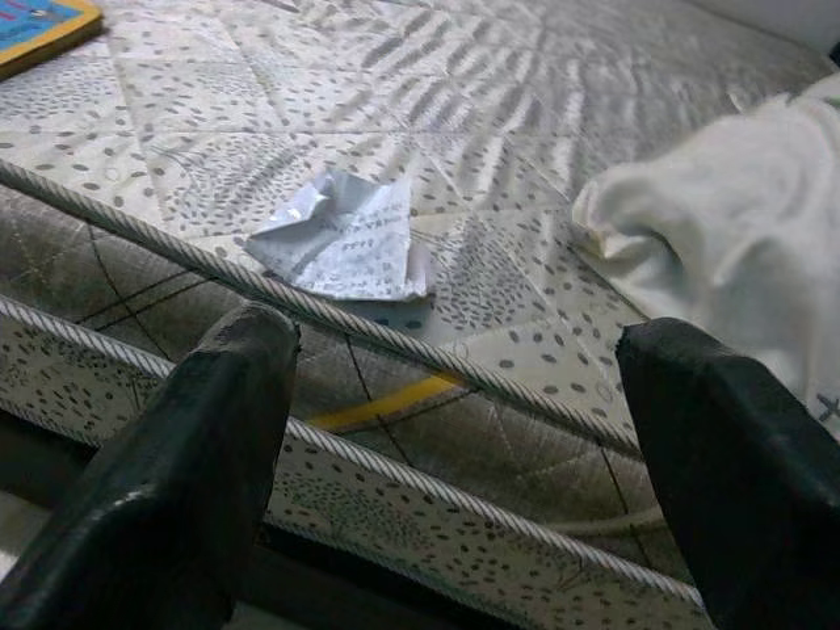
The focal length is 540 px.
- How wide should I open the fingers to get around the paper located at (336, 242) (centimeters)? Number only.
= 7.9
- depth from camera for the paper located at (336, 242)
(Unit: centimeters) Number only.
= 29.6
